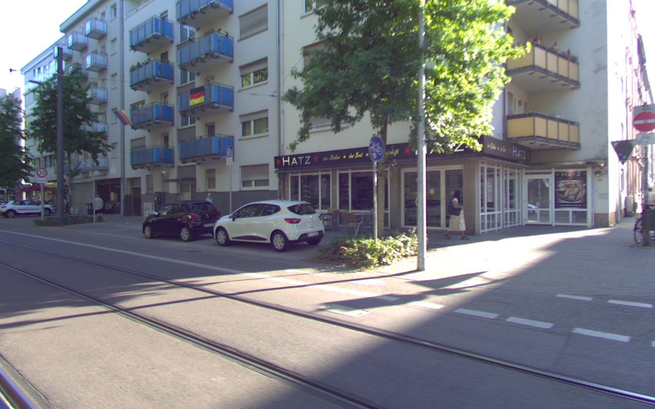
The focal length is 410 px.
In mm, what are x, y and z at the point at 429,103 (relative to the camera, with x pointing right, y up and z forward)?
(2209, 2134, 8958)

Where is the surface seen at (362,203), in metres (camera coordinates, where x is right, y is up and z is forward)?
(1.77, 0.05, 21.13)

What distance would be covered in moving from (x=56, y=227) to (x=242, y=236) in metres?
17.5

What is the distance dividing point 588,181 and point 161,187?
25.1 metres

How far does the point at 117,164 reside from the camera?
32070 millimetres

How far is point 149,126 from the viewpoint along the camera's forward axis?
2666cm

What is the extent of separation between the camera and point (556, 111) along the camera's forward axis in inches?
768

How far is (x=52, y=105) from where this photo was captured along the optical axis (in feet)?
80.5

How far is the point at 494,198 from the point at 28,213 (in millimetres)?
37346

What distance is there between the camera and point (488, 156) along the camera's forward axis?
568 inches

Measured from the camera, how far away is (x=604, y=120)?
18375mm

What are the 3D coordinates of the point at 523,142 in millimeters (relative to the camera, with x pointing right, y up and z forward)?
(7801, 2403, 16621)

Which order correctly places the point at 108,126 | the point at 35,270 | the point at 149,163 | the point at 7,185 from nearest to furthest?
the point at 35,270
the point at 149,163
the point at 108,126
the point at 7,185

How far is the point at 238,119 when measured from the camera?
892 inches

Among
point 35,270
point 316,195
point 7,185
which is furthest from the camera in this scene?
point 7,185

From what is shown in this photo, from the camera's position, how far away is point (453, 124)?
1084cm

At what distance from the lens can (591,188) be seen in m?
18.0

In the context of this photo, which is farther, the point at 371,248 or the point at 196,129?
the point at 196,129

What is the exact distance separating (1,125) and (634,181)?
54.5 meters

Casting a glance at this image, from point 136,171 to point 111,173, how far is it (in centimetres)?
636

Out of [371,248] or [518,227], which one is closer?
[371,248]

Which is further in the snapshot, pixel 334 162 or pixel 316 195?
pixel 316 195

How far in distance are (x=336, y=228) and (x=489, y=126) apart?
27.8 ft
